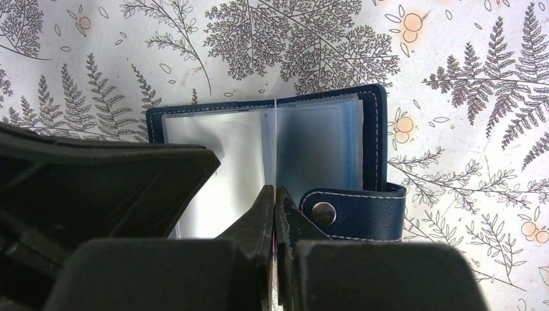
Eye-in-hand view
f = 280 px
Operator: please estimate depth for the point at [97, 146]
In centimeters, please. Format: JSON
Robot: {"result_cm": 12.3}
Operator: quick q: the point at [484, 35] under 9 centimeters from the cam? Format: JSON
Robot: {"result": false}
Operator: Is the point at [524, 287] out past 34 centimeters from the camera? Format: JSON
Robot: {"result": false}
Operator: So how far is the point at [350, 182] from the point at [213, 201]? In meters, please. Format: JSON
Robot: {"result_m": 0.099}
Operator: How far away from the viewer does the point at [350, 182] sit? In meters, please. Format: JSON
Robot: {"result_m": 0.123}
